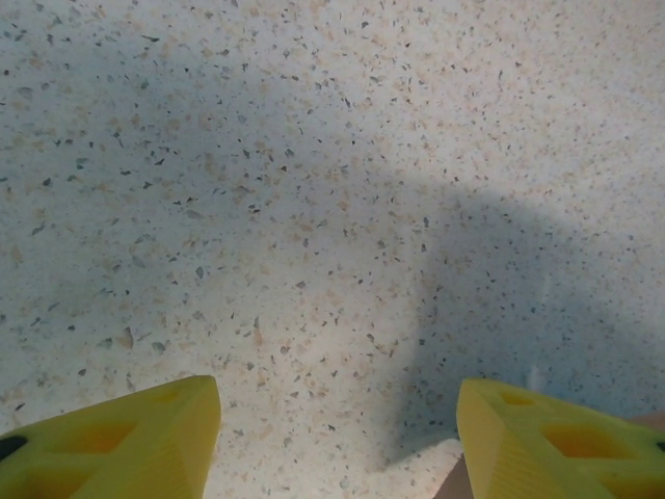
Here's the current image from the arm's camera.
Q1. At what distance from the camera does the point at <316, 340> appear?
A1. 14.9 cm

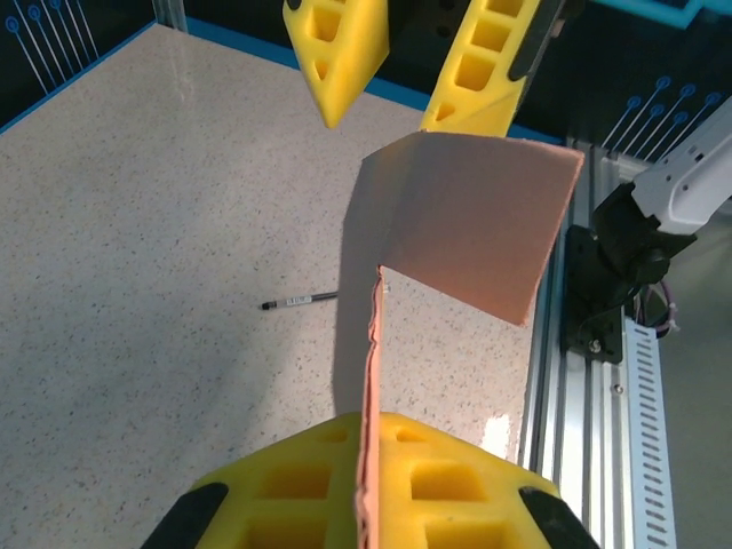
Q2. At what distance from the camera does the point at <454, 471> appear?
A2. 6.9 cm

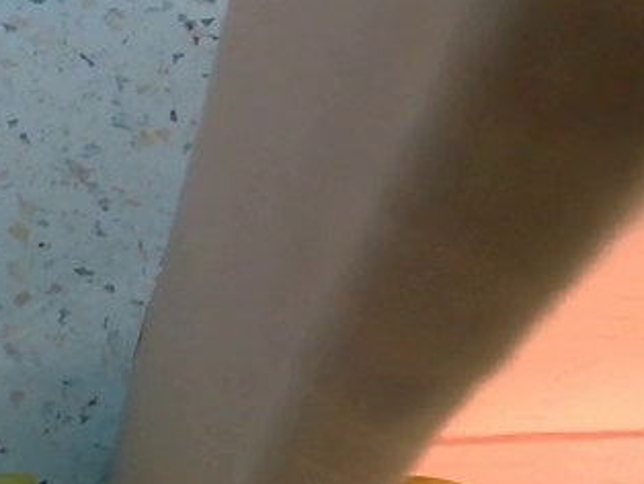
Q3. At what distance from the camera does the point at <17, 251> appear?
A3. 11.4 cm

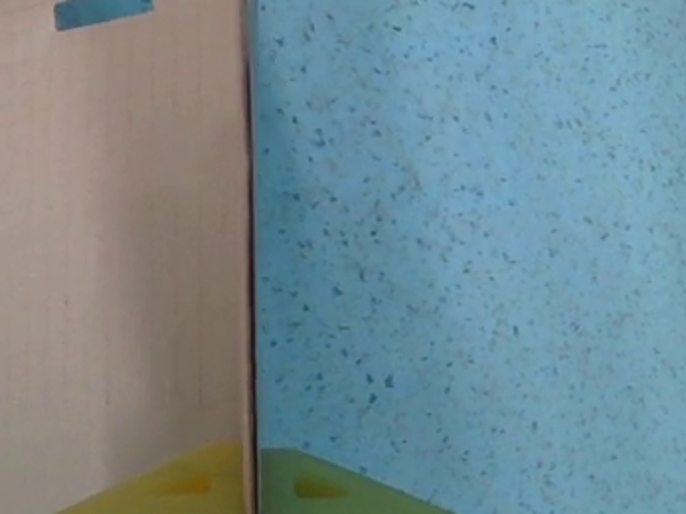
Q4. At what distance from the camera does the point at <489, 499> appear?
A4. 30.1 cm

